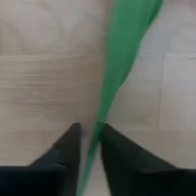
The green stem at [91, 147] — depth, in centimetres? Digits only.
11.0

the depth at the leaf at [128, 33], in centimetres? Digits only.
9.9

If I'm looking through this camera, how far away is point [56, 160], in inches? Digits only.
2.3

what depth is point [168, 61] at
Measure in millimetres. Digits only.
106

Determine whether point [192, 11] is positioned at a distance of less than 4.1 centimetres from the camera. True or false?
false

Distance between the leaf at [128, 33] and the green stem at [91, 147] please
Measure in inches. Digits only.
2.8

